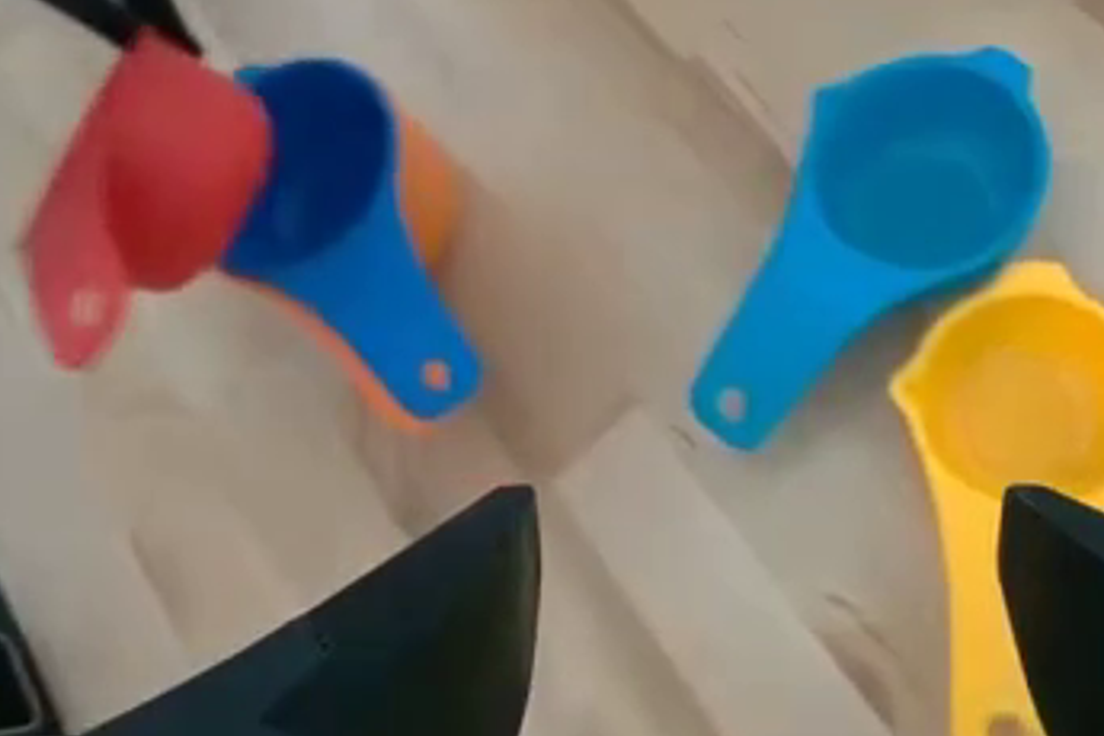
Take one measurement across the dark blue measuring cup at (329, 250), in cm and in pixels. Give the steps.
Actual span ~ 11.4 cm
Edges: (269, 68), (373, 384)
Span in the image = sqrt((373 - 269)**2 + (384 - 68)**2) = 333 px
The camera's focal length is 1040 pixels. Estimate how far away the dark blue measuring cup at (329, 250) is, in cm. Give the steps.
Depth = focal length * actual span / span in the image = 1040 * 11.4 / 333 = 35.6 cm
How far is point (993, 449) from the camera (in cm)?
31.2
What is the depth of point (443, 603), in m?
0.076
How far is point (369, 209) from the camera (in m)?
0.336
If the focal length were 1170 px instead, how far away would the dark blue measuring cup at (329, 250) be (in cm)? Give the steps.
Depth = focal length * actual span / span in the image = 1170 * 11.4 / 333 = 40.1 cm
